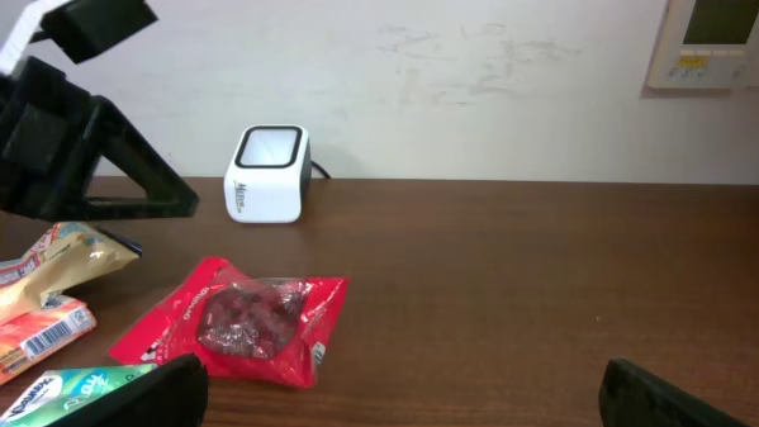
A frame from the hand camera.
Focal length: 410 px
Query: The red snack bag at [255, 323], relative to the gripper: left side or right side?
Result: Should be left.
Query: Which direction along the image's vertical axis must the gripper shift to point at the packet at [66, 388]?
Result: Down, toward the packet at [66, 388].
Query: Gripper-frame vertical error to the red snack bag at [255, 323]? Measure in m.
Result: Shift 0.112 m down.
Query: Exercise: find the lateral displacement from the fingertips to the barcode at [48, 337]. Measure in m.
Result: Should be 0.268 m to the left.
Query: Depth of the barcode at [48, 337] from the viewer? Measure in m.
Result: Approximately 0.308 m.
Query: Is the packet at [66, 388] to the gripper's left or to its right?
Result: The packet at [66, 388]? left.
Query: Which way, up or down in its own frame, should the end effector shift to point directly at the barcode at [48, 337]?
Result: You'd move down.
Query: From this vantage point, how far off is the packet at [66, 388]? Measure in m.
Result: Roughly 0.257 m.
